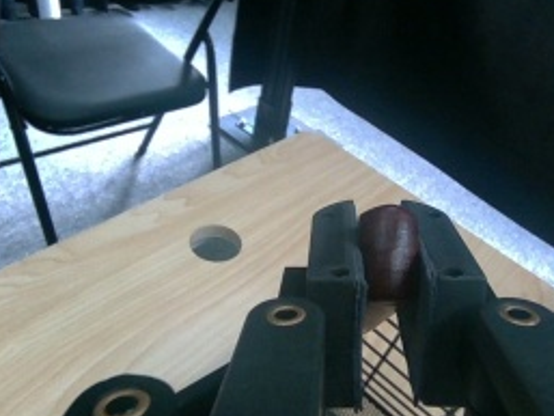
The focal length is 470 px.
<question>camera distance: the brown wooden-handled utensil at (x=389, y=251) less than point (x=154, y=350)?</question>
<answer>yep</answer>
<question>What's the straight distance from the brown wooden-handled utensil at (x=389, y=251) over to point (x=3, y=285)? Round it.</question>
<answer>roughly 39 cm</answer>
<question>What's the depth to point (x=59, y=158)? Round it.</question>
<answer>Estimated at 140 cm.</answer>
